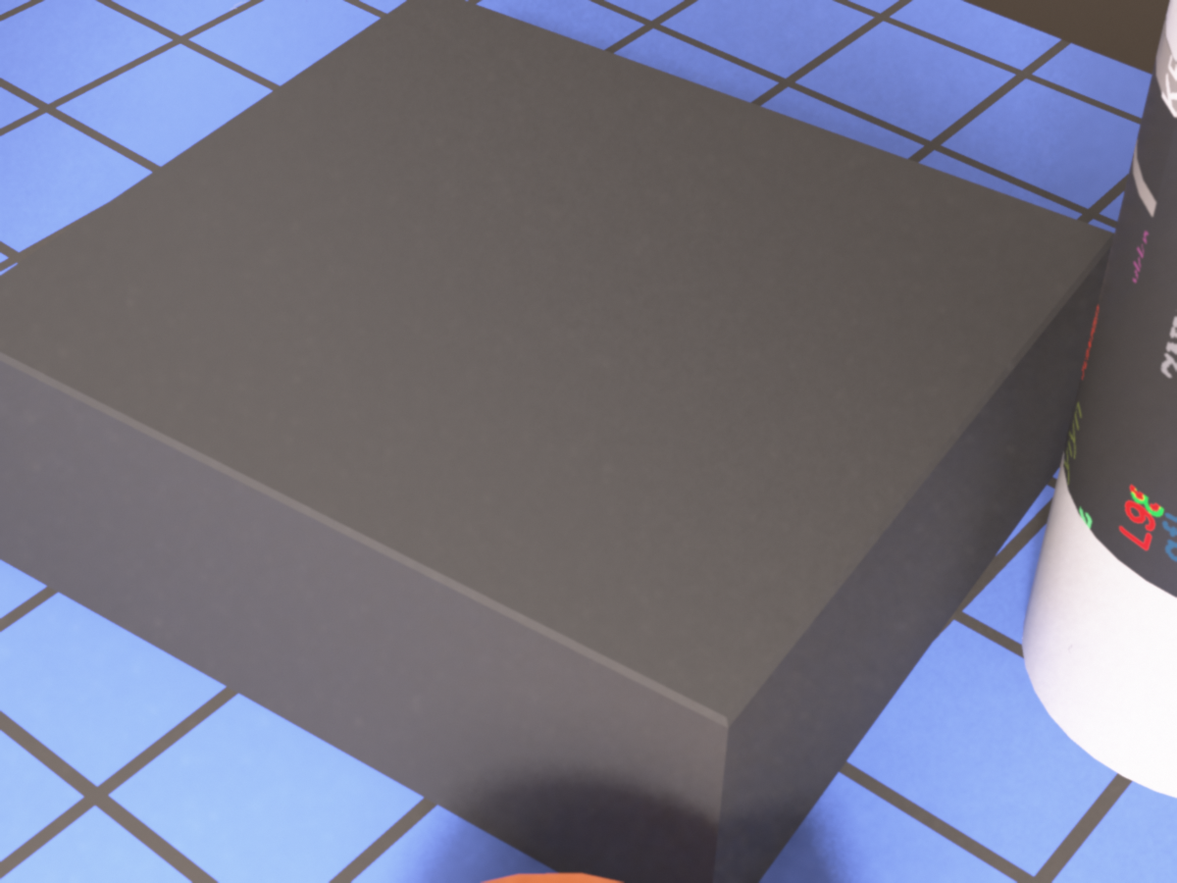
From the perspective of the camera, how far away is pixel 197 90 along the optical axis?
0.457 metres

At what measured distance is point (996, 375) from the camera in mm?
306

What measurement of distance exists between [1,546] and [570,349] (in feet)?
0.351

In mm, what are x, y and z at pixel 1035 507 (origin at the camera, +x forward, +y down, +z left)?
(359, 12, -80)

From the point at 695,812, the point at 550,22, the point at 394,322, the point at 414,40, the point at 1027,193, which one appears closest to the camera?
the point at 695,812

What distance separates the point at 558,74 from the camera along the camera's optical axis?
0.368 m

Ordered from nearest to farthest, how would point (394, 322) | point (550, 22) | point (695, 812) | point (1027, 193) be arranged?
1. point (695, 812)
2. point (394, 322)
3. point (1027, 193)
4. point (550, 22)

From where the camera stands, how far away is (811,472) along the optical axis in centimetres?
28.9

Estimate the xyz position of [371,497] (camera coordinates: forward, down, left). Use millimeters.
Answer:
(283, 8, 31)

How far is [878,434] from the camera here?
0.969ft

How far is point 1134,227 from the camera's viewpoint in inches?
10.65

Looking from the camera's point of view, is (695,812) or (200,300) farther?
(200,300)

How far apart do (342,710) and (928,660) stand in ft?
0.318

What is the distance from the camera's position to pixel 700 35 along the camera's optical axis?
0.479 metres

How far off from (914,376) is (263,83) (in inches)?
8.31

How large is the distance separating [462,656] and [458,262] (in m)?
0.074

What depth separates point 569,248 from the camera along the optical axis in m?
0.328

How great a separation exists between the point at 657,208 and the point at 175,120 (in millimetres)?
156

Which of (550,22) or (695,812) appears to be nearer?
(695,812)

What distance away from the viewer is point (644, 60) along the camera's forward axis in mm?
471

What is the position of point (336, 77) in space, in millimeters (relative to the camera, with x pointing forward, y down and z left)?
(366, -66, 46)

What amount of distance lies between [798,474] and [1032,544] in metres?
0.081
